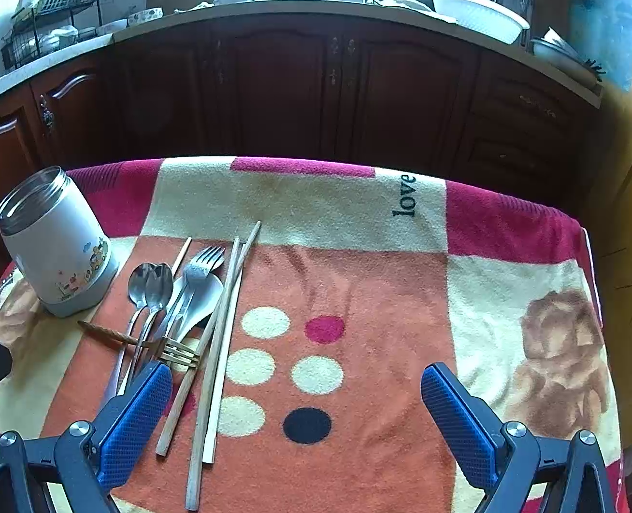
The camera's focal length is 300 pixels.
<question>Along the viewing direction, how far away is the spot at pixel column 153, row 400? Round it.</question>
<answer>approx. 8 cm</answer>
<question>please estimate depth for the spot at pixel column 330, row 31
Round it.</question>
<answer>approx. 68 cm</answer>
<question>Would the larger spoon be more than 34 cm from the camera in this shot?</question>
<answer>no</answer>
